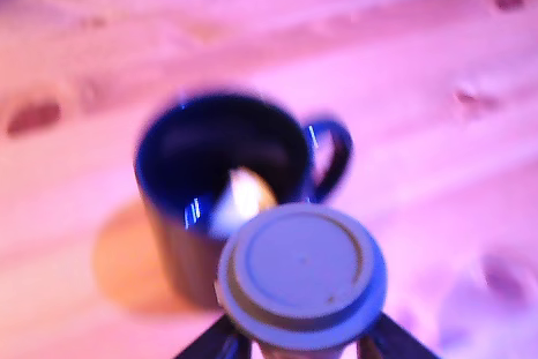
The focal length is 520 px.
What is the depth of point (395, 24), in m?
0.442
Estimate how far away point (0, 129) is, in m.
0.355
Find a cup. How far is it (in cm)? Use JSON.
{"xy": [209, 173], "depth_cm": 30.4}
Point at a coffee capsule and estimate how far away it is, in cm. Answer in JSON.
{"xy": [303, 274], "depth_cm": 10.6}
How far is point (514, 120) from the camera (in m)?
0.390
